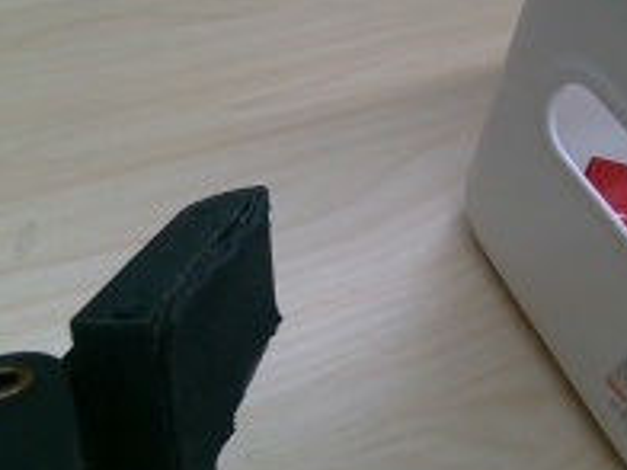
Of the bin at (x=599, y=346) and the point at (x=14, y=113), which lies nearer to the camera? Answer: the bin at (x=599, y=346)
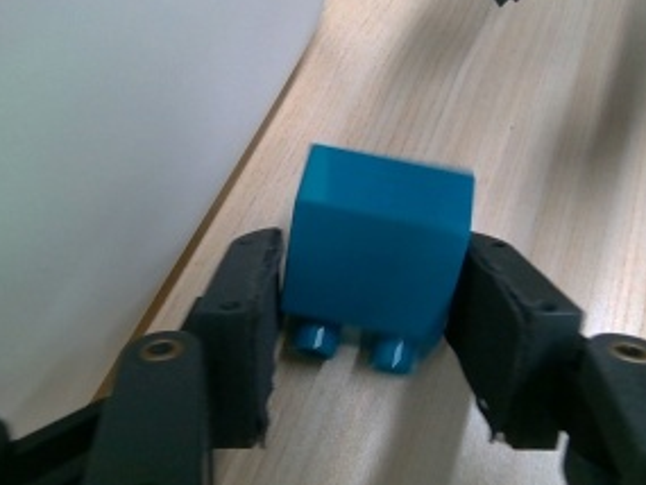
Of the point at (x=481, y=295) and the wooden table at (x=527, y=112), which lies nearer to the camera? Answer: the point at (x=481, y=295)
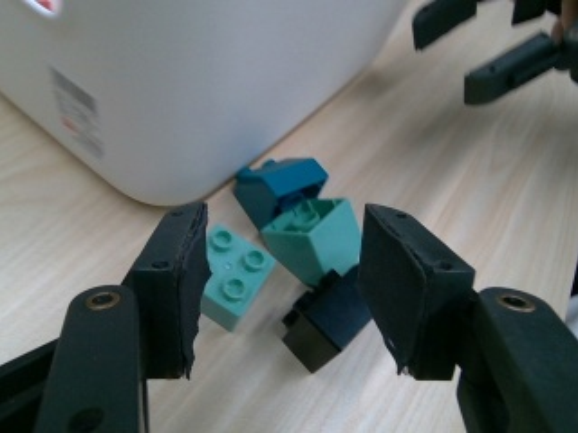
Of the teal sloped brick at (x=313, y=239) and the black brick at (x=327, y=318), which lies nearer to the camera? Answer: the black brick
